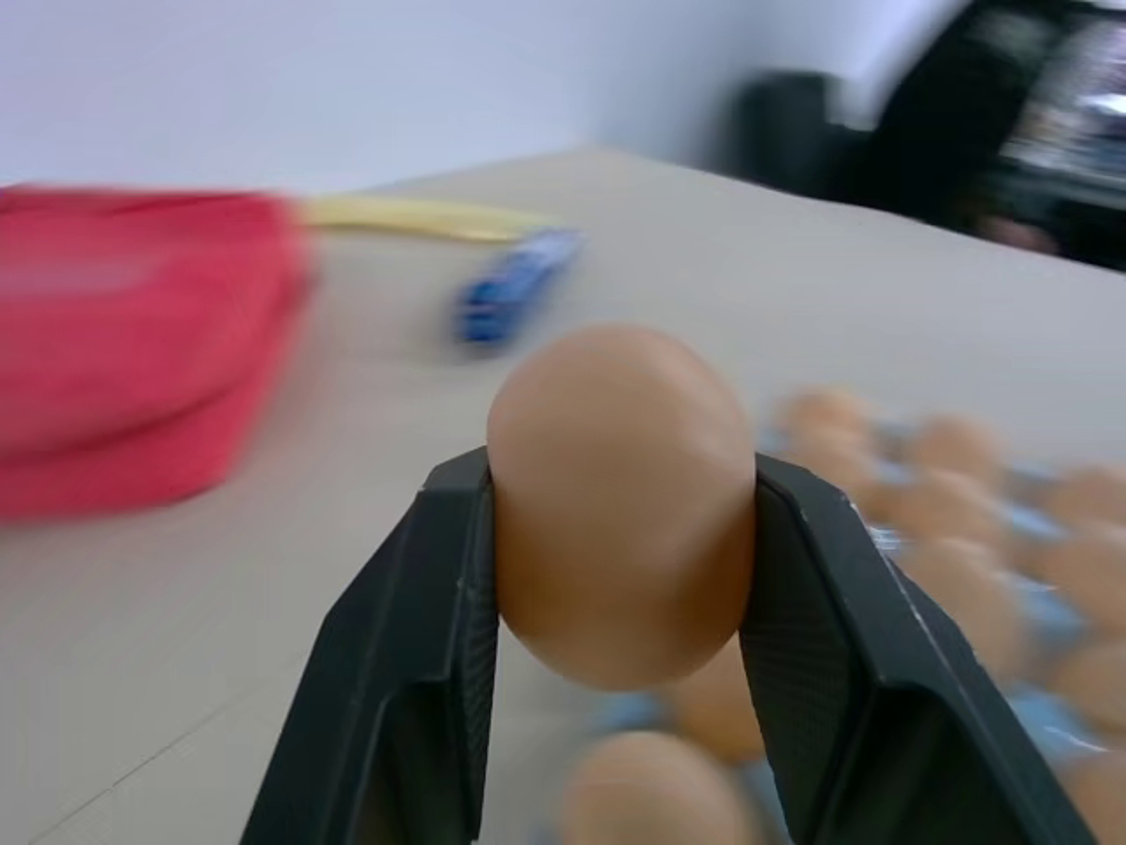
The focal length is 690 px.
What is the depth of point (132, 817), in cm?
16.9
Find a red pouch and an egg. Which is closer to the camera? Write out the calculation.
Red pouch: at (217, 286), depth ≈ 30.6 cm
Egg: at (620, 439), depth ≈ 8.1 cm
Depths: 8.1 < 30.6
Answer: egg
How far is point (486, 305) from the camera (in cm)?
35.7
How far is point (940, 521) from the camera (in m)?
0.21
